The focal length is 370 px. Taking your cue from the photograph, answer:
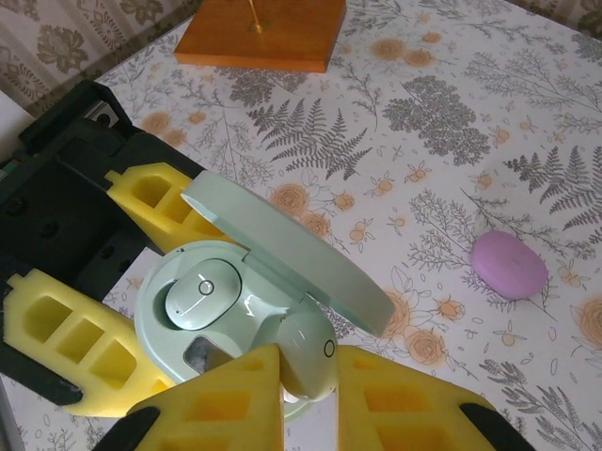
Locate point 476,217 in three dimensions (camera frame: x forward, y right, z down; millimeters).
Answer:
(340, 161, -7)

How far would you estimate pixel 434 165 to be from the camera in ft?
1.219

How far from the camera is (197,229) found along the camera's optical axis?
0.117 metres

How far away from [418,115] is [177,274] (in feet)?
1.201

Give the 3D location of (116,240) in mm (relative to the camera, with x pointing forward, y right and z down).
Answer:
(140, -72, 6)

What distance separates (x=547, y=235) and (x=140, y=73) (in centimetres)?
53.3

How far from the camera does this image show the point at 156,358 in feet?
0.321

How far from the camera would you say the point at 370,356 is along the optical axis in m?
0.083

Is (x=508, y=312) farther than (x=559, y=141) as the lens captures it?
No

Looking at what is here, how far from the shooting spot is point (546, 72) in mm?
400

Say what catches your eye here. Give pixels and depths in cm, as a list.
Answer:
- seated earbud (200,292): 10.0 cm
- lilac pebble-shaped case (510,264): 29.1 cm

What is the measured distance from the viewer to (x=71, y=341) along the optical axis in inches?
3.98

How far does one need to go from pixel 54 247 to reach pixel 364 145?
0.326m

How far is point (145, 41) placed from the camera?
1.994 ft

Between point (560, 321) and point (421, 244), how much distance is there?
12.3 cm

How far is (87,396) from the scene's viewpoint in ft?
0.320

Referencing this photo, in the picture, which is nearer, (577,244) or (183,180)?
(183,180)

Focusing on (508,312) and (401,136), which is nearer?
(508,312)
